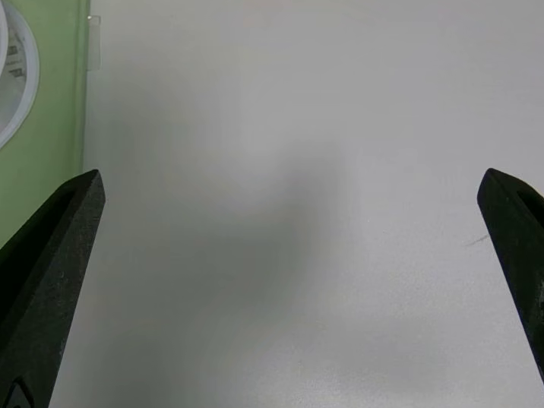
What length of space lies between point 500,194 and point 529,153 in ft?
0.550

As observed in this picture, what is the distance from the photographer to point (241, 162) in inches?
9.66

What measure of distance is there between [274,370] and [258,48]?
0.161m

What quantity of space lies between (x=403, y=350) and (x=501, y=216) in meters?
0.143

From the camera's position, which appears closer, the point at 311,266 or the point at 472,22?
the point at 311,266

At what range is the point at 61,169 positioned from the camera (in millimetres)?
240

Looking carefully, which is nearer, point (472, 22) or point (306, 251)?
point (306, 251)

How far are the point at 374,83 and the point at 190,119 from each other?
0.314ft

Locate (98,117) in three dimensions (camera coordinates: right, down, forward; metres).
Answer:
(-0.089, -0.044, 0.247)

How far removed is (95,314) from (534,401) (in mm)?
208

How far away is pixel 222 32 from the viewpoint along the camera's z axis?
0.846 feet

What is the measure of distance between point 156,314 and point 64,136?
101 millimetres

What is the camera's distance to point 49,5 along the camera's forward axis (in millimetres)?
256

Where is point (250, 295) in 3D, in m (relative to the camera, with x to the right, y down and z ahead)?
(-0.011, 0.043, 0.234)

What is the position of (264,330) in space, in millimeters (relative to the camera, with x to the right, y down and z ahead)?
(-4, 59, 231)

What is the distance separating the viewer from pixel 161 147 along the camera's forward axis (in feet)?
0.805

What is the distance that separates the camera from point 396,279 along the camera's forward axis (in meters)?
0.238

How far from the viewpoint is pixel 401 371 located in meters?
0.230

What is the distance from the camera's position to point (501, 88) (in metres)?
0.257

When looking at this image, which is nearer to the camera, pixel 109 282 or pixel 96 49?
pixel 109 282

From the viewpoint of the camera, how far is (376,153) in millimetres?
249
